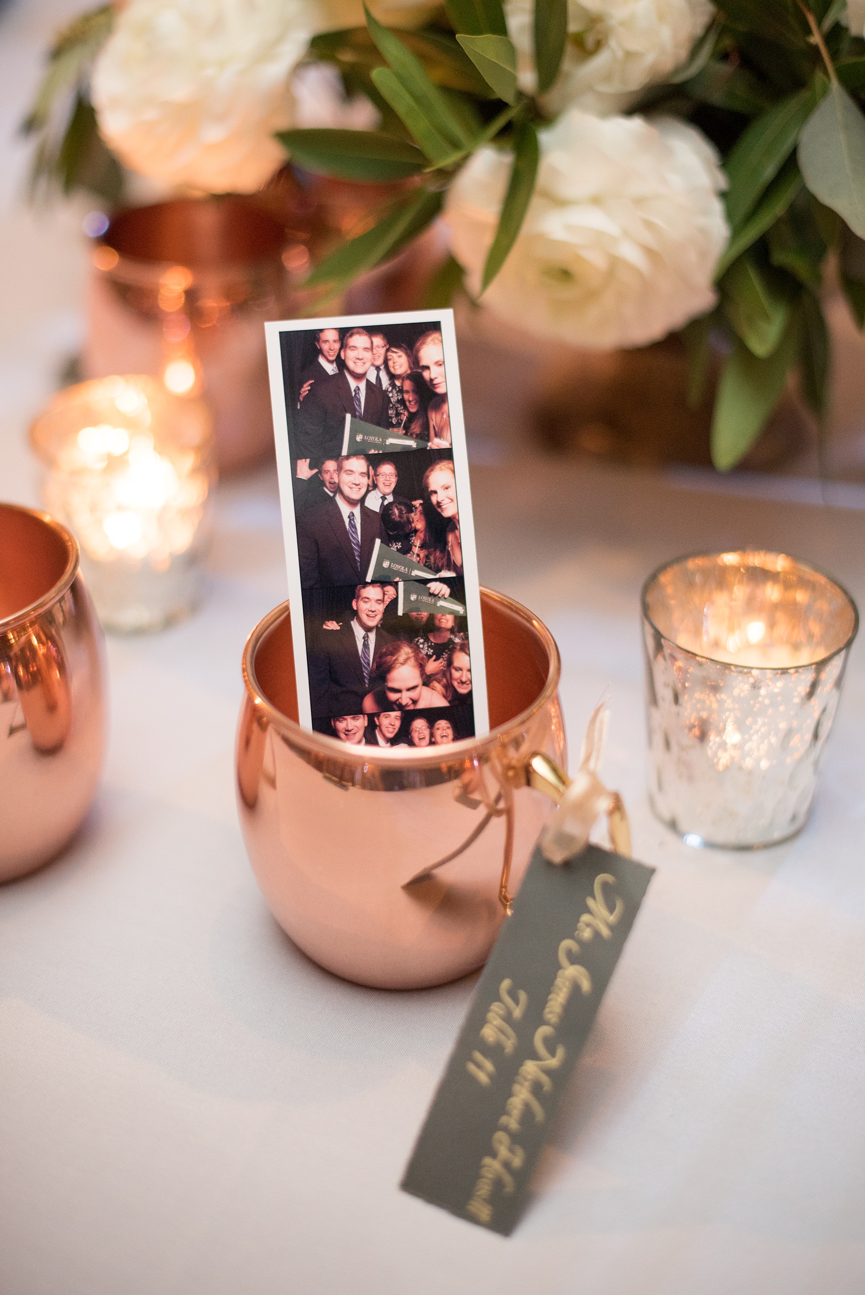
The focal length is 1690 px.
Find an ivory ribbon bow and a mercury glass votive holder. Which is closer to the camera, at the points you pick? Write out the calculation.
Ivory ribbon bow: pixel (587, 802), depth ≈ 39.5 cm
Mercury glass votive holder: pixel (131, 492), depth ≈ 62.2 cm
Depths: 39.5 < 62.2
Closer to the camera: ivory ribbon bow
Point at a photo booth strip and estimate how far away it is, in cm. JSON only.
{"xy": [332, 520], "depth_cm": 44.2}
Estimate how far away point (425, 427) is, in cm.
44.5
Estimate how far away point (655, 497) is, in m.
0.708
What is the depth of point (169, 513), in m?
0.617
